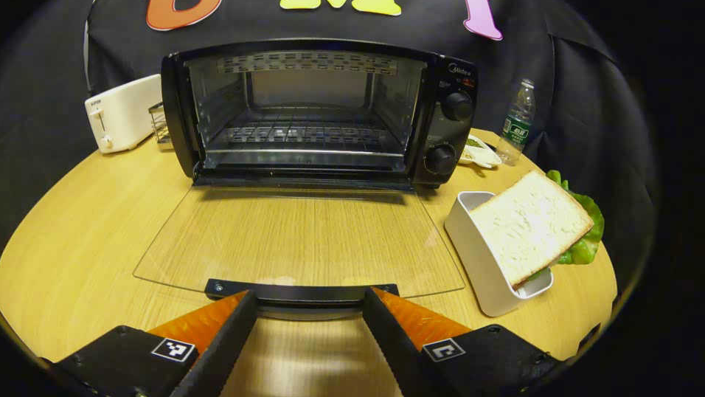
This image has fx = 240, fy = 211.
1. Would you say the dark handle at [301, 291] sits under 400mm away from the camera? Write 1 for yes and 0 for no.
1
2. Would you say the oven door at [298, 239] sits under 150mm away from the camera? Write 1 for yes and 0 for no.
0
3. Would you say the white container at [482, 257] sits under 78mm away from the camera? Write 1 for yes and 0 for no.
0
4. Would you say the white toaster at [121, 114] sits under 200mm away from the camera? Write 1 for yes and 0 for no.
0
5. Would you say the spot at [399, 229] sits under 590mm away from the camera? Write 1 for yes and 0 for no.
1
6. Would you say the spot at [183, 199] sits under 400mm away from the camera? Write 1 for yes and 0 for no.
1
